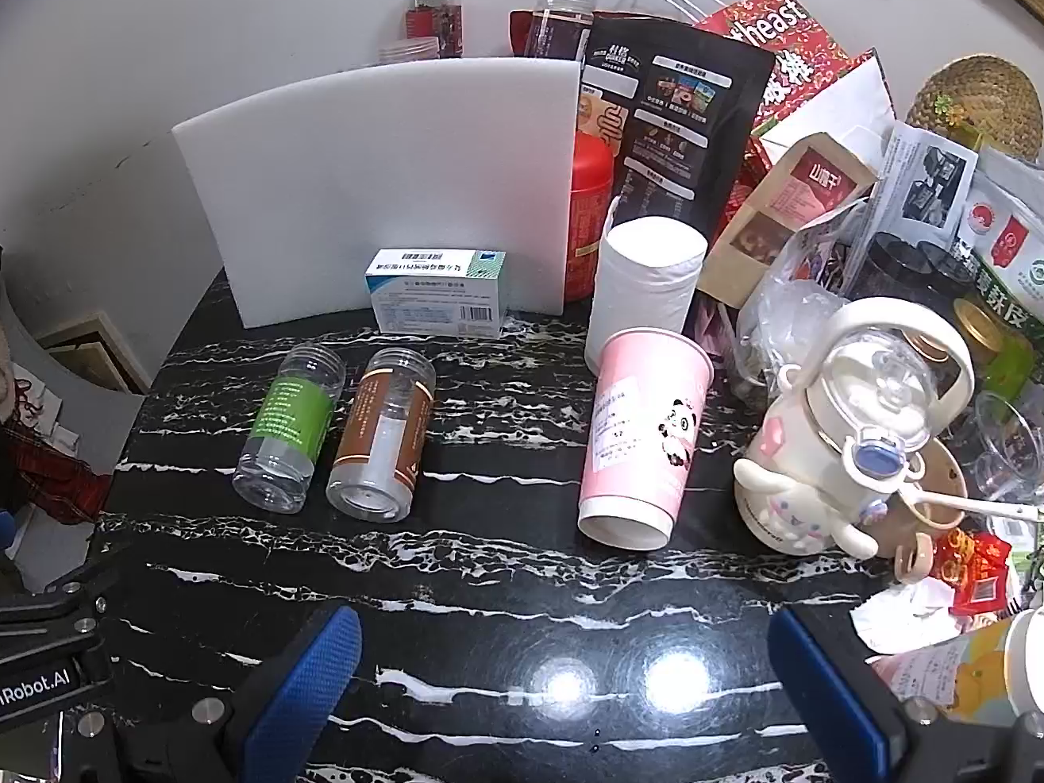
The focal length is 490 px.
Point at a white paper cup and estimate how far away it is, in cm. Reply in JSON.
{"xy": [643, 282], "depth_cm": 32.1}
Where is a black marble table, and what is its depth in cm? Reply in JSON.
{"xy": [536, 627], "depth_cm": 30.8}
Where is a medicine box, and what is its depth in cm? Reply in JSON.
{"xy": [441, 294], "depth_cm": 40.2}
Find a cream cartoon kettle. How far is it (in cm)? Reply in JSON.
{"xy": [845, 445], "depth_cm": 22.5}
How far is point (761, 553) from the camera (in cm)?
34.3
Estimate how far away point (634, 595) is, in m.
0.323
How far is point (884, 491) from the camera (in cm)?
22.0
